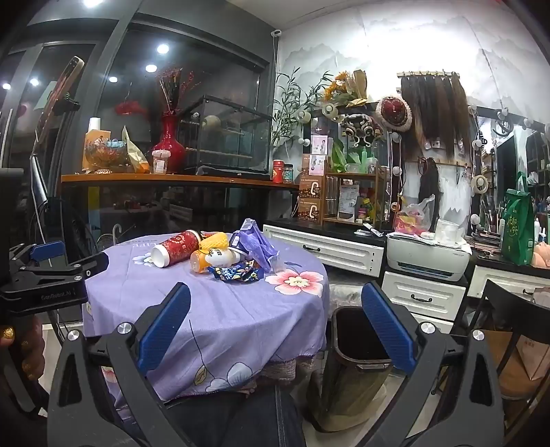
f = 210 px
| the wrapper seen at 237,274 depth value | 48.2 centimetres |
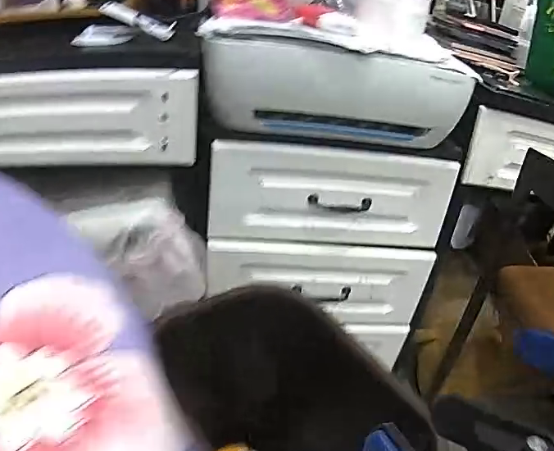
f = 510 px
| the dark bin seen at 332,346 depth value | 52.3 centimetres |
